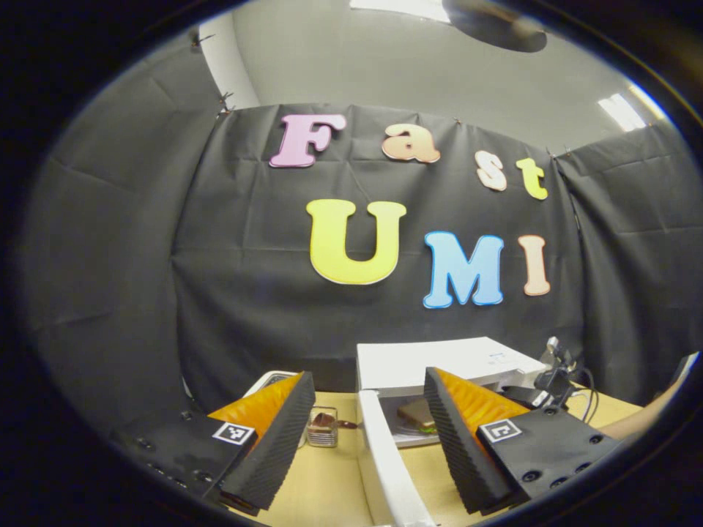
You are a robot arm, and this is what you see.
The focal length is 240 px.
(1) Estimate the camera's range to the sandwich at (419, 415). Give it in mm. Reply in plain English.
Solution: It's 463 millimetres away.
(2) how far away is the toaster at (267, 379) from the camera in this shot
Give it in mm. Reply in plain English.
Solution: Looks like 515 millimetres.
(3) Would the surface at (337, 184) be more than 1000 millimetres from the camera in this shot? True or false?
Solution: false
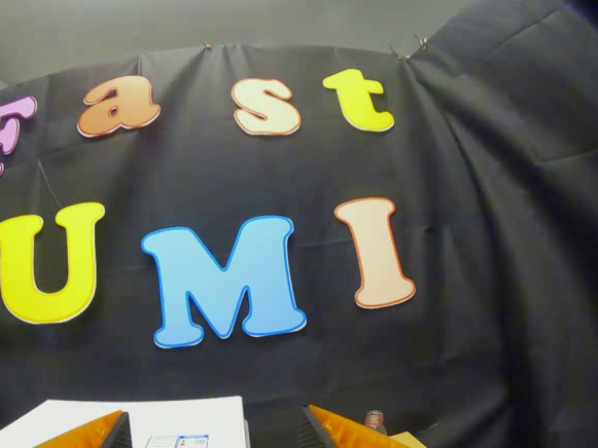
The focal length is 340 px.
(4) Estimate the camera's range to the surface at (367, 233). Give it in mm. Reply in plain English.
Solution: It's 785 millimetres away.
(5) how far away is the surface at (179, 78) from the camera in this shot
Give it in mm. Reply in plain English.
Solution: Looks like 796 millimetres.
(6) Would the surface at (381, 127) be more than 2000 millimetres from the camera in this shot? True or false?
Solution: false
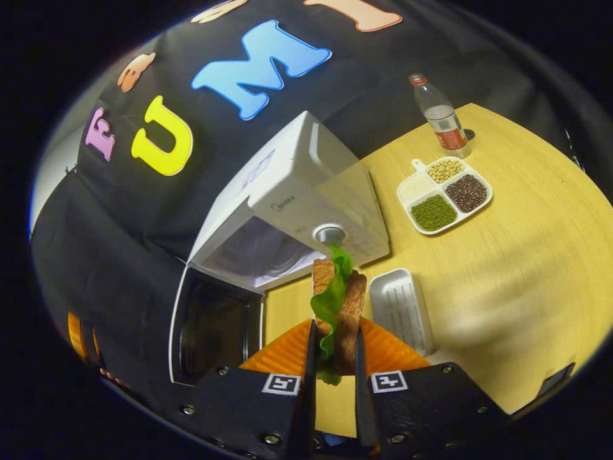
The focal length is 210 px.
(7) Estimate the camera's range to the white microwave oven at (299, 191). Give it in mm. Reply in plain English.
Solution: It's 219 millimetres away.
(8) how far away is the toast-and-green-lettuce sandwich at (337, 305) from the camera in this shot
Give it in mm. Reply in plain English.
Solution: Looks like 122 millimetres.
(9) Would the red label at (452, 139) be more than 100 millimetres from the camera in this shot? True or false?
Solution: true
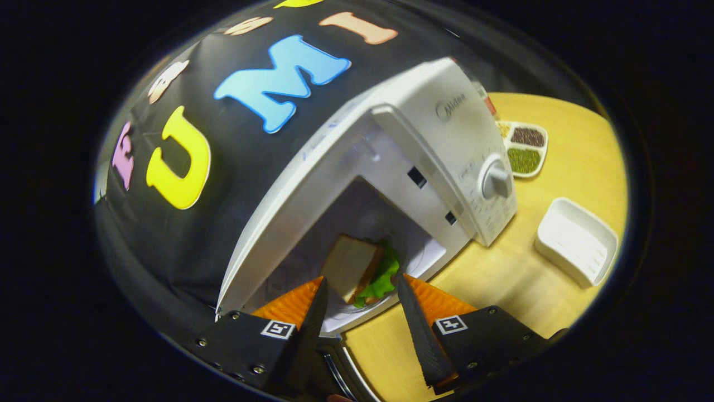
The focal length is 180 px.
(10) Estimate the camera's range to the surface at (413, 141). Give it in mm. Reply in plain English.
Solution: It's 102 millimetres away.
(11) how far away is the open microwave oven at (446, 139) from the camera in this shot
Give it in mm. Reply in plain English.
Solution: Looks like 97 millimetres.
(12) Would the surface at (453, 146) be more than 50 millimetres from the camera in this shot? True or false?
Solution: true
